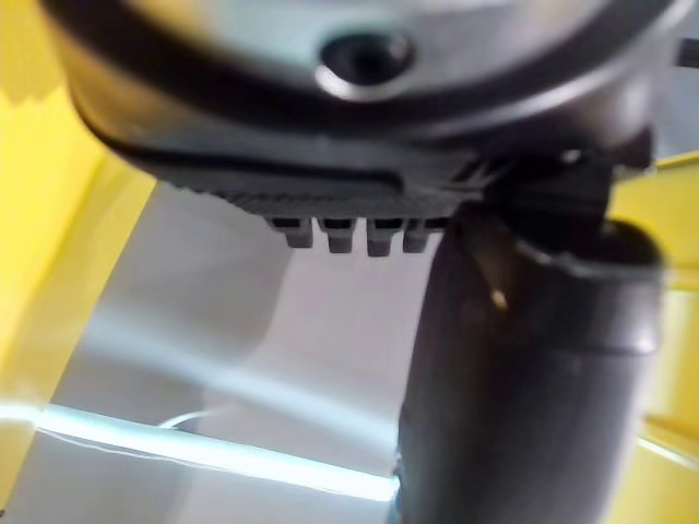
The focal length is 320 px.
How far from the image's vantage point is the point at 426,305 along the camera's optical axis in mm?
61

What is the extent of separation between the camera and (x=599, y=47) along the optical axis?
0.04 metres

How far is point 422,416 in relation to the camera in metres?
0.07

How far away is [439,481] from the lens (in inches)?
2.54

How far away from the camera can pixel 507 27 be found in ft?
0.13

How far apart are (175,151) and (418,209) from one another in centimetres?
4.6

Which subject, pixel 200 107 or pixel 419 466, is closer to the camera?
pixel 200 107

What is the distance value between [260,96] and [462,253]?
0.03 meters

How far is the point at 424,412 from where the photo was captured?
65 mm

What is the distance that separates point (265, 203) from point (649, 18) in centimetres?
6.4

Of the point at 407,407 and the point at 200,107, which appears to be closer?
the point at 200,107

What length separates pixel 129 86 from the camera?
38mm

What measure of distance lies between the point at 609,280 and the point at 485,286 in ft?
0.05

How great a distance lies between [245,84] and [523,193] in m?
0.04

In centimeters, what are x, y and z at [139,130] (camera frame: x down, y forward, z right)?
(-2.0, 4.2, -3.0)

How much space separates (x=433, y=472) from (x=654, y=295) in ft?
0.16

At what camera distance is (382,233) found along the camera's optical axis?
14.3cm

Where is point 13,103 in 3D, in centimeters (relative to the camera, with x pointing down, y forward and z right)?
(-11.7, 20.0, -22.6)

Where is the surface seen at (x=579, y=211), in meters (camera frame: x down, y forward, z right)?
(-0.010, 0.045, 0.028)

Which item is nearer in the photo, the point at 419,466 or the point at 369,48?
the point at 369,48

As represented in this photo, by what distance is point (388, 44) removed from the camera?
0.122 feet
